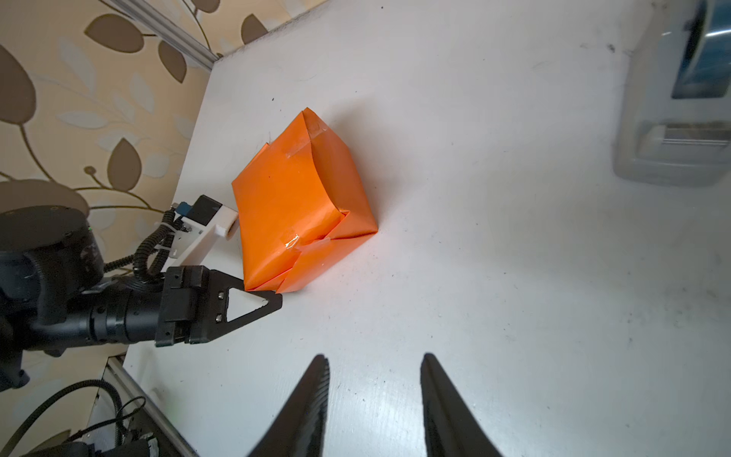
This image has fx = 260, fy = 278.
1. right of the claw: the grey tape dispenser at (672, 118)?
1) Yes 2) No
1
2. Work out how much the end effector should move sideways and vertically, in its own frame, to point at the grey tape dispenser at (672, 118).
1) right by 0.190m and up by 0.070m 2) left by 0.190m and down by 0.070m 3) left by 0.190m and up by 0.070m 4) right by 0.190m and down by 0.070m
1
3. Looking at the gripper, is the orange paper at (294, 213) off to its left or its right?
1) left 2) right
1
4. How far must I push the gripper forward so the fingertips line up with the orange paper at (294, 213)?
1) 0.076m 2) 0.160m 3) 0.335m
2
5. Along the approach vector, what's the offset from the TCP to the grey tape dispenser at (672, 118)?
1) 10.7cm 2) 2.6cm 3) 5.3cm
1
